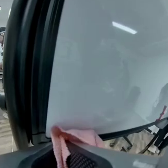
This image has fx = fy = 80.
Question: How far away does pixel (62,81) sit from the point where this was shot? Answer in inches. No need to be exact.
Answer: Pixel (62,81) sits about 4 in away.

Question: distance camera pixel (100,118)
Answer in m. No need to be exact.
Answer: Around 0.13 m.

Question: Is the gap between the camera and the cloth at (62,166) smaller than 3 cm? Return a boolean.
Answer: False

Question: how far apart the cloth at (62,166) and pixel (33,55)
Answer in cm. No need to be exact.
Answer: About 14 cm, straight-line.

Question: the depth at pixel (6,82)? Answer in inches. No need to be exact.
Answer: Estimated at 2 in.

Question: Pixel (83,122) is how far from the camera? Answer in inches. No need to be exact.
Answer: The depth is 5 in.

